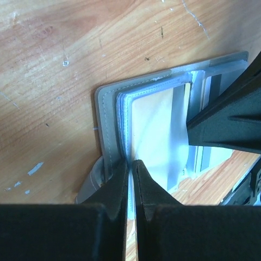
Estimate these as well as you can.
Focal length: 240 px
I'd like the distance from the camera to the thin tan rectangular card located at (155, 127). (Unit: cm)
Roughly 15.2 cm from the viewpoint.
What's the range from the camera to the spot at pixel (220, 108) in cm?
Approximately 16.0 cm.
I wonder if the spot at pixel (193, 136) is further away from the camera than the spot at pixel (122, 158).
yes
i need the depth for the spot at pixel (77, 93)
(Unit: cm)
The spot at pixel (77, 93) sits about 11.9 cm away.
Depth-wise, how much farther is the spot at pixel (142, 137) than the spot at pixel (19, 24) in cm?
I'd say 5.5 cm.
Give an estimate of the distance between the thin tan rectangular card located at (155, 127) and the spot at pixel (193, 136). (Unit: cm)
~3.7 cm
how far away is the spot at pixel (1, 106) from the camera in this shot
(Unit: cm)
It's roughly 9.8 cm from the lens.
